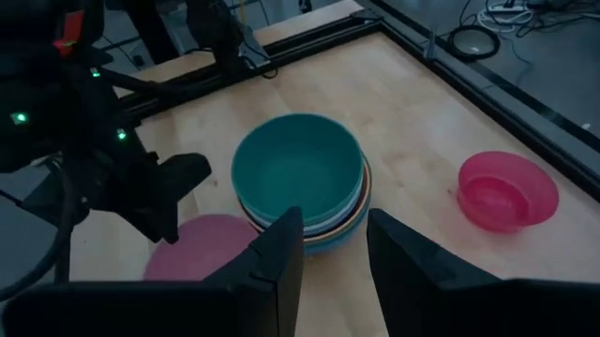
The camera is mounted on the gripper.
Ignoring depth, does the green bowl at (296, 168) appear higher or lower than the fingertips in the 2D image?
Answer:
higher
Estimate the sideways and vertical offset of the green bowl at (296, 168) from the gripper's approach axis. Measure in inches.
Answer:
left: 0.7, down: 3.1
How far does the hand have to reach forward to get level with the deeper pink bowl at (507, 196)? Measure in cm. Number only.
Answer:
30.1
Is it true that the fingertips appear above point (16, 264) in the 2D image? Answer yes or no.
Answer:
yes
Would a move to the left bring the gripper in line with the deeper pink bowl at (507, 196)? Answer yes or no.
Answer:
no
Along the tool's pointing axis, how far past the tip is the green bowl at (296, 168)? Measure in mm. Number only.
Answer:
269
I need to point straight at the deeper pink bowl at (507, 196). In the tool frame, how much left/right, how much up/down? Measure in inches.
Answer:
right: 11.2, down: 5.2
